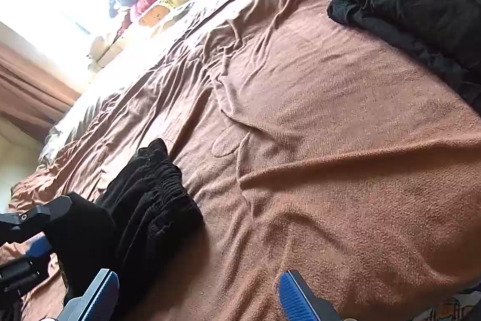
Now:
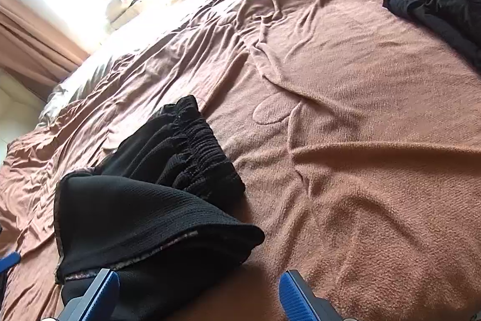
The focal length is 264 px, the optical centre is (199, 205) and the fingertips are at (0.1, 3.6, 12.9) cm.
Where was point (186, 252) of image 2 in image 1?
[157, 272]
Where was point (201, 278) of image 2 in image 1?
[170, 292]
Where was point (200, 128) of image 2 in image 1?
[165, 168]
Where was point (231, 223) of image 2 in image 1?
[191, 246]
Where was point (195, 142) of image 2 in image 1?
[162, 180]
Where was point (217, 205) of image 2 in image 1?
[177, 232]
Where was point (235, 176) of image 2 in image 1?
[191, 206]
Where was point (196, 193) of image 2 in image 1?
[160, 223]
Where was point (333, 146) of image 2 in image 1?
[271, 170]
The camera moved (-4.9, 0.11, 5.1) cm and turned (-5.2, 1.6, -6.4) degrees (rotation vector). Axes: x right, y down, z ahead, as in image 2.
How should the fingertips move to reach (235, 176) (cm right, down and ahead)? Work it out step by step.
Match in image 1: (191, 206)
Lens distortion: small
Without the rotation = (191, 206) rotated by (5.2, -1.6, 6.4) degrees = (185, 181)
Disparity in x = 185 − 235 = -50 px
Pixels from centre = 185 − 199 = -14 px
Depth = (focal length × move right − pixels from centre × move ahead) / disparity = (264 × (-4.9) − (-14) × 5.1) / (-50) = (-1293.6 − (-71.4)) / (-50) = -1222.2 / (-50) = 24.4 cm
Right of the camera = (x − centre x) × depth / focal length = (235 − 199) × 24.4 / 264 = 3.3 cm
Down from the camera = (y − centre y) × depth / focal length = (176 − 205) × 24.4 / 264 = -2.7 cm
Offset = (right, down, depth) − fingertips = (3.3, -2.7, 24.4) − (0.1, 3.6, 12.9) = (3.2, -6.3, 11.5) cm
Between the fingers? no
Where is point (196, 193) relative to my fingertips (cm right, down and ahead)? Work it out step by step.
Match in image 1: (160, 223)
Lens distortion: small
Without the rotation = (160, 223) rotated by (5.2, -1.6, 6.4) degrees = (152, 194)
Disparity in x = 152 − 196 = -44 px
Pixels from centre = 152 − 199 = -47 px
Depth = (focal length × move right − pixels from centre × move ahead) / disparity = (264 × (-4.9) − (-47) × 5.1) / (-44) = (-1293.6 − (-239.7)) / (-44) = -1053.9 / (-44) = 24.0 cm
Right of the camera = (x − centre x) × depth / focal length = (196 − 199) × 24.0 / 264 = -0.3 cm
Down from the camera = (y − centre y) × depth / focal length = (193 − 205) × 24.0 / 264 = -1.1 cm
Offset = (right, down, depth) − fingertips = (-0.3, -1.1, 24.0) − (0.1, 3.6, 12.9) = (-0.4, -4.7, 11.1) cm
Between the fingers? no
